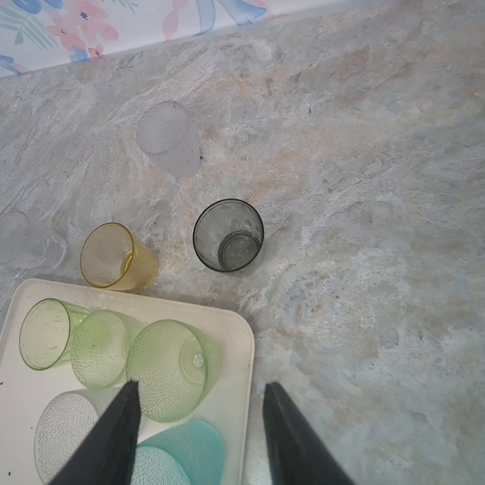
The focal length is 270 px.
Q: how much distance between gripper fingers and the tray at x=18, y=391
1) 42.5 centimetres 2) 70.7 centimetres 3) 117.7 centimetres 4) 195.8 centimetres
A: 1) 42.5 centimetres
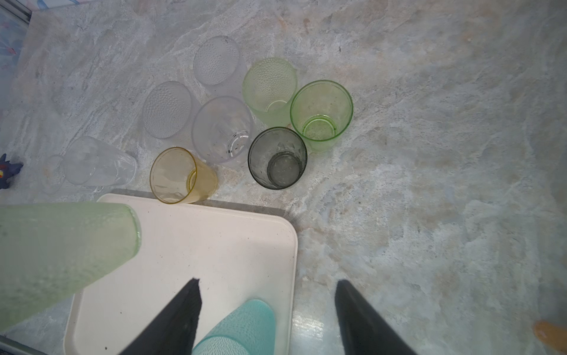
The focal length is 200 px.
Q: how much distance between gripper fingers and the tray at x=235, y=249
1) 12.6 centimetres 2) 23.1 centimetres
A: 2) 23.1 centimetres
